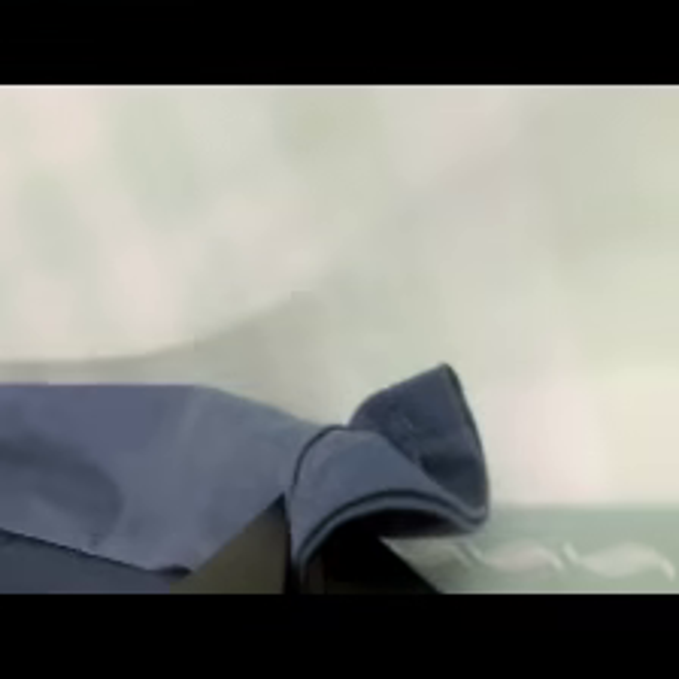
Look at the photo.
Can you estimate how far the spot at pixel 444,313 is from the spot at pixel 398,259, in m?
Answer: Roughly 0.024 m in a straight line.
Between the spot at pixel 419,289 and the spot at pixel 610,316, what's closest to the camera?
Answer: The spot at pixel 610,316, I think.
I want to know how far the spot at pixel 444,313 is from the camera. Use m.
Answer: 0.238 m.
What is the direct line distance between the spot at pixel 398,365 and the spot at pixel 234,525, in m?
Answer: Roughly 0.084 m.
When you look at this photo, can you tell me which of the two, the spot at pixel 234,525 or the spot at pixel 610,344, is positioned farther away from the camera that took it?
Answer: It's the spot at pixel 234,525.
